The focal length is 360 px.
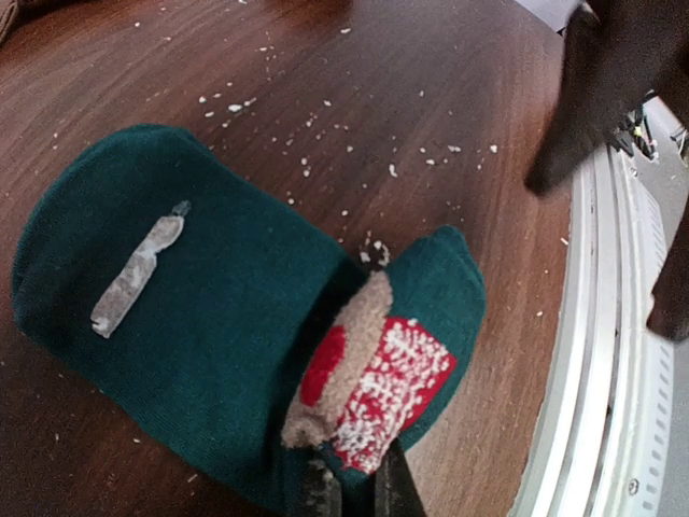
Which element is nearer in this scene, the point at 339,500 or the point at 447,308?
the point at 339,500

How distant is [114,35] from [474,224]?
211 millimetres

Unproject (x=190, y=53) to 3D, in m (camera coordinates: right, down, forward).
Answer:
(-0.081, -0.106, 0.145)

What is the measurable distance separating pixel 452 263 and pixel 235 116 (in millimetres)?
108

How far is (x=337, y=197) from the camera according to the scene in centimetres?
14.1

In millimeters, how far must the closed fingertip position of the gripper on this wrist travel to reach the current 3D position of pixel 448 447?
44

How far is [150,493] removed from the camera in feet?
0.266

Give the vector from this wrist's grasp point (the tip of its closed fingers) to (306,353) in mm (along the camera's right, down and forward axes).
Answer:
(-16, -26, 15)

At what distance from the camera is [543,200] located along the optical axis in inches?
7.63

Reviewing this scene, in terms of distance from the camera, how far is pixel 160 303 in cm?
9.8

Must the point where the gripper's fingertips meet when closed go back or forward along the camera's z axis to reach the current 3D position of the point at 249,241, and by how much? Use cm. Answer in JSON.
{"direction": "forward", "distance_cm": 2.1}

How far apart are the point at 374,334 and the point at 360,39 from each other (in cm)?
18.9

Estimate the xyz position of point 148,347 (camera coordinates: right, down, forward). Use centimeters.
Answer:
(-6.0, 2.3, 9.3)

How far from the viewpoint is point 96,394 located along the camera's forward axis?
0.086m

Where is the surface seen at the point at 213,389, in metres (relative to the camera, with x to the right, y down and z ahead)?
(-0.041, 0.035, 0.096)

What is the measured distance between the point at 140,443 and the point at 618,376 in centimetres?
23.1

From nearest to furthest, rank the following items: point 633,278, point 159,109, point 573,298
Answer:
point 159,109
point 573,298
point 633,278

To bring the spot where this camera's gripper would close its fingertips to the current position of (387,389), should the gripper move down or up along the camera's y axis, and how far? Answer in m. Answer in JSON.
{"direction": "up", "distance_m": 0.023}

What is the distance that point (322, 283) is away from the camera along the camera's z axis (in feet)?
0.391

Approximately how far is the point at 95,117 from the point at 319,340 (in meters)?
0.130

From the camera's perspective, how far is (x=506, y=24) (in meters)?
0.309

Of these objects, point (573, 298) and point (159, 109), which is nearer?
point (159, 109)

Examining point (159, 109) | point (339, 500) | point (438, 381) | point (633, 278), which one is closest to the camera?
point (339, 500)

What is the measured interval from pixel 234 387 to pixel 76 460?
0.057 meters

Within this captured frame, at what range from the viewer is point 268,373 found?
0.336ft

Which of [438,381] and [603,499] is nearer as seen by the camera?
[438,381]

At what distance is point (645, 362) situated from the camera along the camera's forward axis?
0.583 feet
